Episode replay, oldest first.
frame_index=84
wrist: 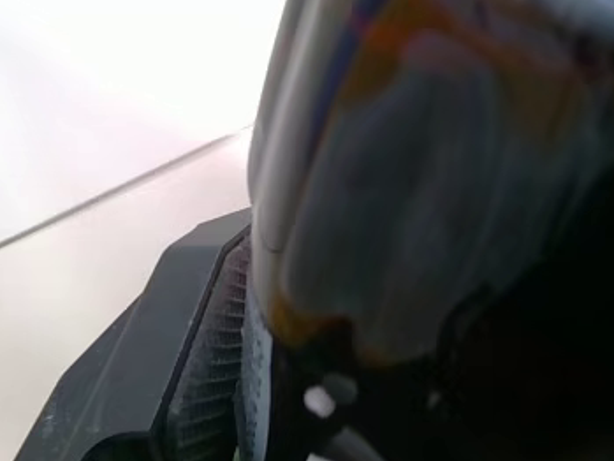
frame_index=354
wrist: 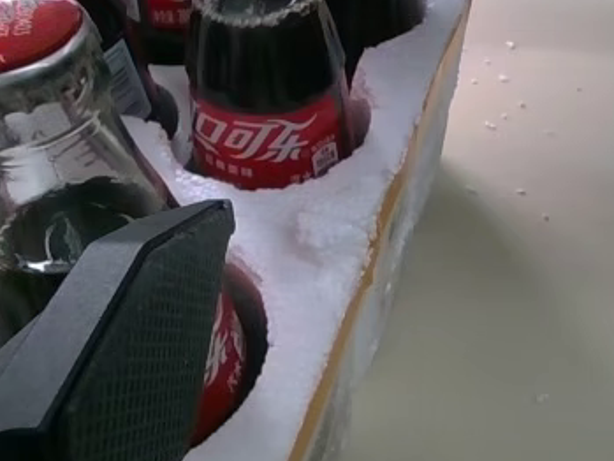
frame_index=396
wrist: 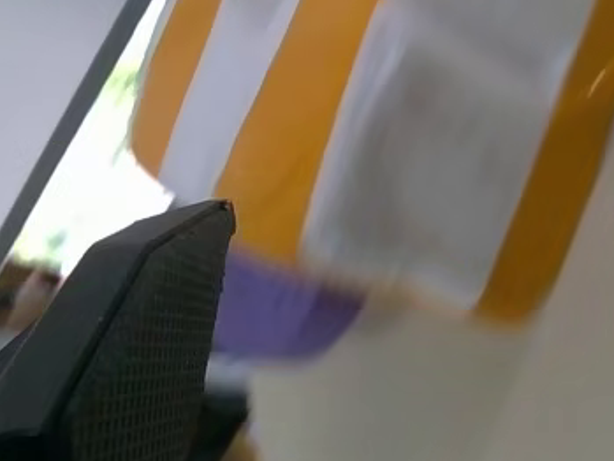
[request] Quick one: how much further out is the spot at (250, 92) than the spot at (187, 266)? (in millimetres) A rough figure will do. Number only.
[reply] 129
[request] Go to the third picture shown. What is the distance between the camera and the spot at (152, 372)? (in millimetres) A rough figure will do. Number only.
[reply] 77
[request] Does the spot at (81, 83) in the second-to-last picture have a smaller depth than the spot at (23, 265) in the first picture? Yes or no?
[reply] Yes
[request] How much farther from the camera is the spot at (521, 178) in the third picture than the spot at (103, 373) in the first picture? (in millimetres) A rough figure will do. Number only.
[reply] 136
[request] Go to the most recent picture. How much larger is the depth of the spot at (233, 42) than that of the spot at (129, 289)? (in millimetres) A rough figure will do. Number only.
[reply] 159
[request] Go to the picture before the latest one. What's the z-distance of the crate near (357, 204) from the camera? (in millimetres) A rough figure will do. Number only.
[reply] 184
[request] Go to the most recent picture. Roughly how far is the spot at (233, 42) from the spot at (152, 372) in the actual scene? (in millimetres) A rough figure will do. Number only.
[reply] 173
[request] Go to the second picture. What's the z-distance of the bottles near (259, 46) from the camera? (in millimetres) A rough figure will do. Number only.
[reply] 194
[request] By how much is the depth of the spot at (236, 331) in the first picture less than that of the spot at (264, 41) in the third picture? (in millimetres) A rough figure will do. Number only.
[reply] 140
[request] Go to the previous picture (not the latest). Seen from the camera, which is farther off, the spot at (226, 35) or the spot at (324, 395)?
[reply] spot at (226, 35)
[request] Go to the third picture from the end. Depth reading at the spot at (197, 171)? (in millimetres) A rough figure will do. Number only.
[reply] 190
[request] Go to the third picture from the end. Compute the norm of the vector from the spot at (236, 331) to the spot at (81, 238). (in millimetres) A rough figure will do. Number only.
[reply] 116
